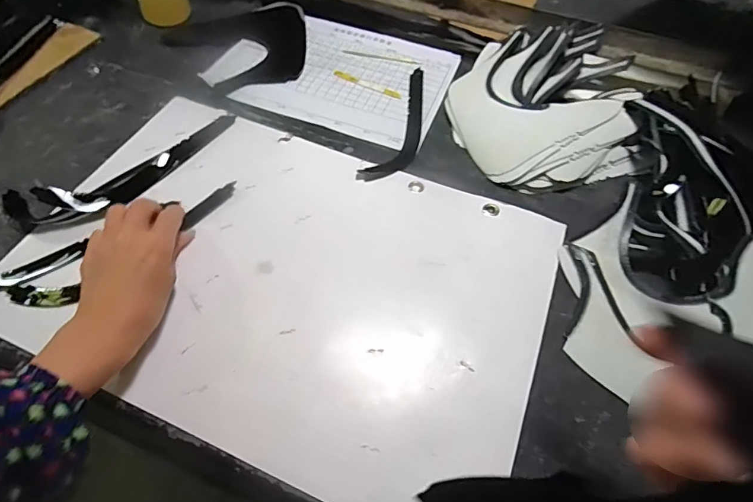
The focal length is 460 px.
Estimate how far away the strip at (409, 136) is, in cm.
54.5
